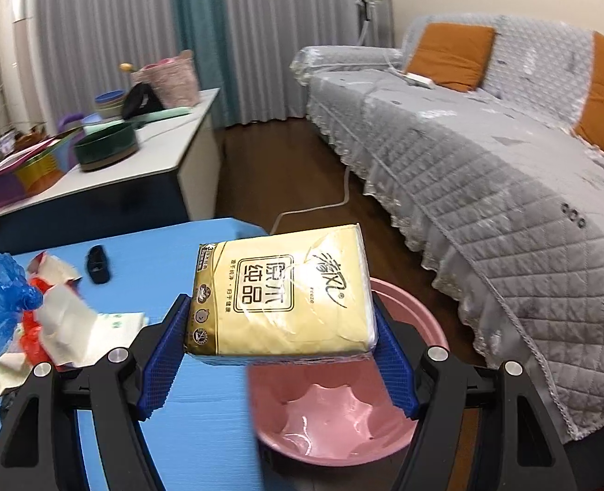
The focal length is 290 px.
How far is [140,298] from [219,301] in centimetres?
28.0

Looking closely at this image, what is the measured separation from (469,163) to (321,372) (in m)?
0.472

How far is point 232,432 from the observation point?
7.78 inches

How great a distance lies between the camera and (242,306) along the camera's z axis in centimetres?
9.8

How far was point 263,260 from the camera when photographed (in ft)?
0.354

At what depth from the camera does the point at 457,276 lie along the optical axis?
1.846 ft

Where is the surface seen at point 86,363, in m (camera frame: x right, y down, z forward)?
(-0.226, 0.132, 0.222)

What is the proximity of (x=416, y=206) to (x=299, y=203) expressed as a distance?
52.2 centimetres

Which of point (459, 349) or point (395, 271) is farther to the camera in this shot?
point (395, 271)

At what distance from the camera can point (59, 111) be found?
5.041 ft

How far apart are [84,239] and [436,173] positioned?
738 mm

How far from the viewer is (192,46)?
159.4 cm

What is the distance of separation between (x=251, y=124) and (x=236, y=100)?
248 mm

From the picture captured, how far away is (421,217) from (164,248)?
58.6cm

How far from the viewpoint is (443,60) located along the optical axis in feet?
3.358

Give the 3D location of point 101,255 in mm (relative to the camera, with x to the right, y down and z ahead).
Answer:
(-294, 20, 347)

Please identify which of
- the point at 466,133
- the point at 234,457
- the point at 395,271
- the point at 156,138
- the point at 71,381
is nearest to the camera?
the point at 71,381

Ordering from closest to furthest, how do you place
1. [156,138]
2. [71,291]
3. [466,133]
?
1. [71,291]
2. [466,133]
3. [156,138]

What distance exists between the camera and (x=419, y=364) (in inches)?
2.88

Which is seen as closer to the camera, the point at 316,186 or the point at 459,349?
the point at 459,349

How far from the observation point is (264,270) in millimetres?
105

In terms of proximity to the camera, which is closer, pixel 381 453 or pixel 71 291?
pixel 381 453

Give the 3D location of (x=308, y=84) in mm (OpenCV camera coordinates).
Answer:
(58, -952, 1509)
